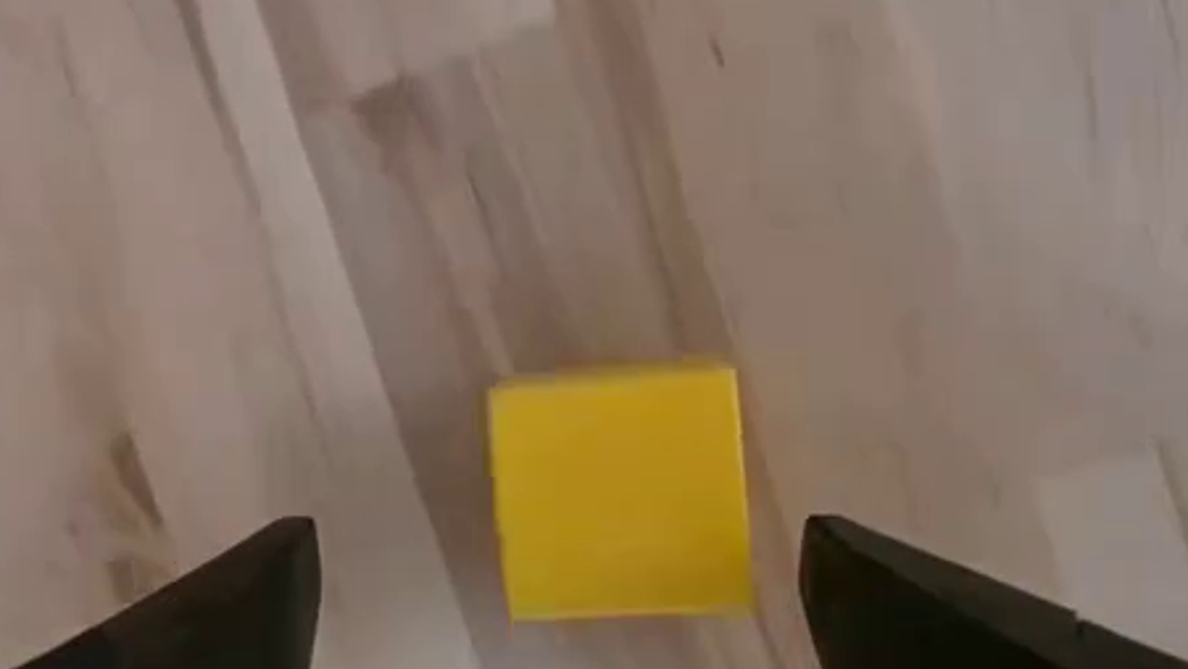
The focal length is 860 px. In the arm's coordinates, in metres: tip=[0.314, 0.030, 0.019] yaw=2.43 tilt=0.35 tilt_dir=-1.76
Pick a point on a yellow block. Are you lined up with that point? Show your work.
Yellow block: at (615, 441)
Where the gripper would land: (569, 548)
Error right in the image: about 0.005 m
Error up in the image: about 0.014 m
Image right, in the arm's axes = (cos(yaw), sin(yaw)) = (cos(2.43), sin(2.43)) = (-0.757, 0.653)
Image up, in the arm's axes = (-sin(yaw), cos(yaw)) = (-0.653, -0.757)
Move = error right * image right + error up * image up = 0.005 * (-0.757, 0.653) + 0.014 * (-0.653, -0.757) = (-0.013, -0.007) m
Goal = tip + move = (0.314, 0.030) + (-0.013, -0.007) = (0.301, 0.023) m
Length of the move = sqrt((-0.013)^2 + (-0.007)^2) = 0.015 m
Lined up (within 0.02 m)? 0.015 < 0.02, so yes
